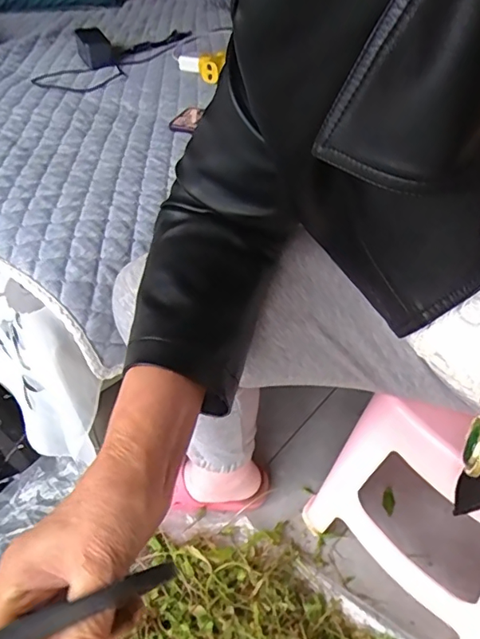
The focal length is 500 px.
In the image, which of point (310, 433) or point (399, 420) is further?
point (310, 433)

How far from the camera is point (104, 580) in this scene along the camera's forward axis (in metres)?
0.232

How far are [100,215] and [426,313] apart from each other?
43.2 centimetres

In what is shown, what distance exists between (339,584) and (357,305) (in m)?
0.447

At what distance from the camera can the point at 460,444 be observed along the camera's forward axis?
0.498 metres

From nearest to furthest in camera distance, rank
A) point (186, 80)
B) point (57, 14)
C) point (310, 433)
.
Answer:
point (310, 433) < point (186, 80) < point (57, 14)

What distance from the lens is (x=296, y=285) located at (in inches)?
17.57

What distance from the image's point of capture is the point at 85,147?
2.432ft

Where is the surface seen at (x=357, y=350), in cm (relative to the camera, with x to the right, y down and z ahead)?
(11.2, 2.9, 47.6)

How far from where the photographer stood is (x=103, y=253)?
0.555m

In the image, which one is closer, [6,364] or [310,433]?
[6,364]

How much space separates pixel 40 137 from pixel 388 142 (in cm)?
70.2

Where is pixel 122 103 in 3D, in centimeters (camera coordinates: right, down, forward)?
(-21.1, -38.6, 89.0)

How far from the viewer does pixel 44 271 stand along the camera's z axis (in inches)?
20.83

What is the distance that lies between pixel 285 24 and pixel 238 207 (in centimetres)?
15.9

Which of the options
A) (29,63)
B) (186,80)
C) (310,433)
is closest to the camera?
(310,433)

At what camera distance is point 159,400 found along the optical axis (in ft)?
0.977

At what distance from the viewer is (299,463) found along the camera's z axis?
844 millimetres

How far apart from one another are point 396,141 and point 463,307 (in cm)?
11.5

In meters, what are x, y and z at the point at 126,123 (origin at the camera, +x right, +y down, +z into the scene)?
(-0.188, -0.325, 0.824)

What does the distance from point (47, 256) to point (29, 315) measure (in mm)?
73

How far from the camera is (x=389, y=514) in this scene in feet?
2.513

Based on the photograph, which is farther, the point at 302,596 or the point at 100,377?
the point at 302,596
